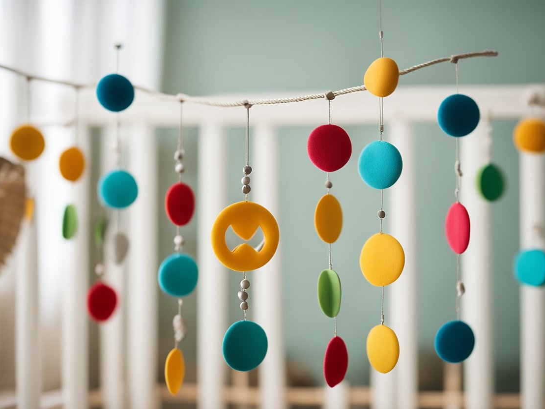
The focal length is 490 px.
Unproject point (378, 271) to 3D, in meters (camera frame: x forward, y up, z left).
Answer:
(0.49, -0.07, -0.11)

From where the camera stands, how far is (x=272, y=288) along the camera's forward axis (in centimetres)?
90

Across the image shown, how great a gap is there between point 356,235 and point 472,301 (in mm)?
515

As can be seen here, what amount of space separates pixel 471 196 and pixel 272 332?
43 centimetres

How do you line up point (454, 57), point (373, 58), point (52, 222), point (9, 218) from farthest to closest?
point (373, 58)
point (52, 222)
point (9, 218)
point (454, 57)

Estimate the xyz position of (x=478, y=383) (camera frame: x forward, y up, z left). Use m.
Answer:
(0.86, -0.31, -0.36)

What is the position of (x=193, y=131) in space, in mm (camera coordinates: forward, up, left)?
(1424, 214, 231)

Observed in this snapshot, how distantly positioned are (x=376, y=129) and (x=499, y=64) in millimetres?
376

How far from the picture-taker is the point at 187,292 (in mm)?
572

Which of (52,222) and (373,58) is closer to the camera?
(52,222)

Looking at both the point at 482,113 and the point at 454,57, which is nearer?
the point at 454,57

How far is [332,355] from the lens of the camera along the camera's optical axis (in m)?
0.51

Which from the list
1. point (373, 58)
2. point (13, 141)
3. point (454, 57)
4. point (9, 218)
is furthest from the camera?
point (373, 58)

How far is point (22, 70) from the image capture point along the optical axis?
44.1 inches

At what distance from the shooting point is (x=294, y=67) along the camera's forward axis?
4.66ft

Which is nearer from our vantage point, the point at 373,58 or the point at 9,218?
the point at 9,218

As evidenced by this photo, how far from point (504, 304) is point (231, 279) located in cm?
74

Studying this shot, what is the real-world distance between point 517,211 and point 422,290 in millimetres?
327

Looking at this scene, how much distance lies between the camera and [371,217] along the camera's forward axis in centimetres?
137

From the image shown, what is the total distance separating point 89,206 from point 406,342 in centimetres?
66

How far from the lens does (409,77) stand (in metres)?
1.36

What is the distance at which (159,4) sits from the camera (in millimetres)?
1410

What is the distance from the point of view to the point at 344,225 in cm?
137
